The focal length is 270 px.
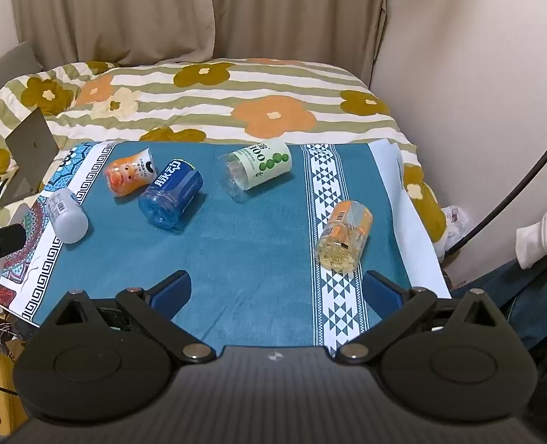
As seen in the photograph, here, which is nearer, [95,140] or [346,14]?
[95,140]

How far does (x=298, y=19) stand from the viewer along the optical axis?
1117mm

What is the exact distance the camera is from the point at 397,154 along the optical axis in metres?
0.45

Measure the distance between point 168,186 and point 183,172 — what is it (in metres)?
0.03

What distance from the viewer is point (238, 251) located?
356 mm

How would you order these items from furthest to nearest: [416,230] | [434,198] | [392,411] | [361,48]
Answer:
[361,48] > [434,198] > [416,230] > [392,411]

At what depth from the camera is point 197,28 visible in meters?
1.03

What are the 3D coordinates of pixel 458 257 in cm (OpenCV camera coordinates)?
(63.8, 13.1, 76.2)

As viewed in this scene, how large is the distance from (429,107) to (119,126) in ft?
3.88

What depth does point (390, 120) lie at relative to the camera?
0.85m

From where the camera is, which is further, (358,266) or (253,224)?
(253,224)

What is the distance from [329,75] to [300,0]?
0.47 m

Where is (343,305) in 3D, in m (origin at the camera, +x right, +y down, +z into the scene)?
(0.088, 0.105, 0.318)

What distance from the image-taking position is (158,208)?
336mm

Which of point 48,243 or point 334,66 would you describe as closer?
point 48,243

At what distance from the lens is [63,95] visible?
0.92 metres

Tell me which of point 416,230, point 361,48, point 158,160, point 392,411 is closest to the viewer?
point 392,411

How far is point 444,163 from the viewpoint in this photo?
0.80 metres

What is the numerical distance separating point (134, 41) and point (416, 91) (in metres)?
1.50

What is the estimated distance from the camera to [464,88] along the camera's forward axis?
2.059ft

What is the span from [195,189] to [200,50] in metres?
1.17

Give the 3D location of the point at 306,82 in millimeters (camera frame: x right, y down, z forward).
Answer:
(142, -607, 1046)

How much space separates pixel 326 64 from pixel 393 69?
0.43m
